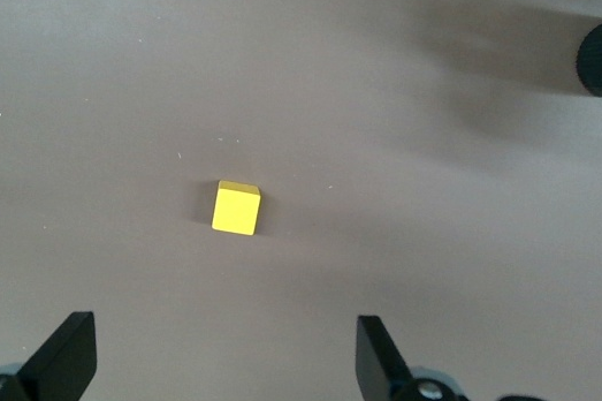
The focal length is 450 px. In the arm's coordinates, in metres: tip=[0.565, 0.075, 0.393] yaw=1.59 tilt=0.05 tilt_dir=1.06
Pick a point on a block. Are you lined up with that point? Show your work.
Block: at (236, 207)
Where the gripper would land: (235, 167)
Error right in the image ≈ 0.001 m
Error up in the image ≈ -0.040 m
Image right, in the arm's axes = (cos(yaw), sin(yaw)) = (cos(1.59), sin(1.59)) = (-0.019, 1.000)
Image up, in the arm's axes = (-sin(yaw), cos(yaw)) = (-1.000, -0.019)
Move = error right · image right + error up · image up = 0.001 · (-0.019, 1.000) + (-0.040) · (-1.000, -0.019) = (0.040, 0.002) m
Goal = tip + move = (0.565, 0.075) + (0.040, 0.002) = (0.605, 0.077) m
Distance to move = √(0.040² + 0.002²) = 0.040 m
Lined up (within 0.02 m)? 0.040 ≥ 0.02, so no
